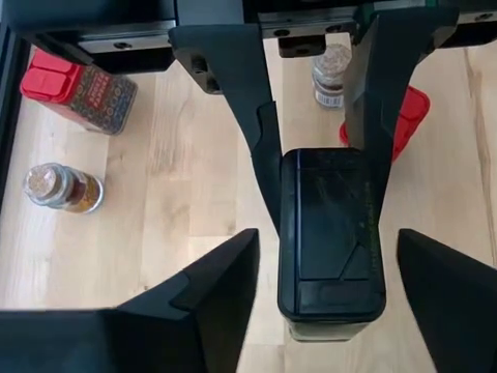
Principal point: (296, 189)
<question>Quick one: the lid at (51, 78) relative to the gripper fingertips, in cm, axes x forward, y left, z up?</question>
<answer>(17.3, 21.9, 11.4)</answer>
